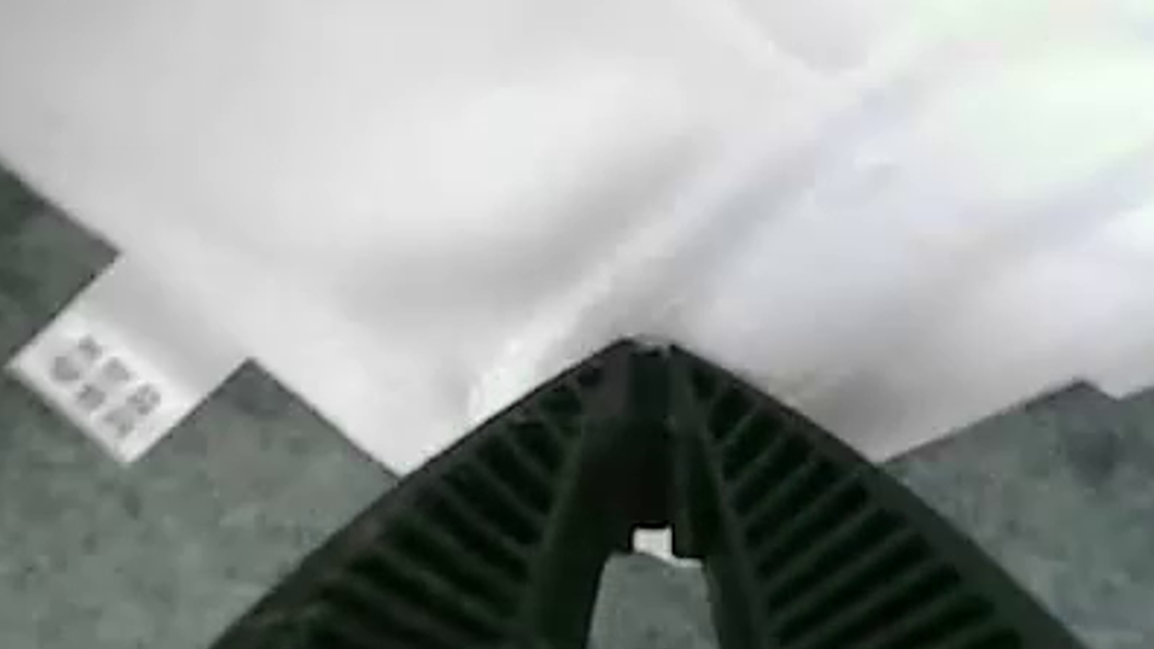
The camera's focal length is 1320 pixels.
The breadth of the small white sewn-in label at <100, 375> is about 2 cm.
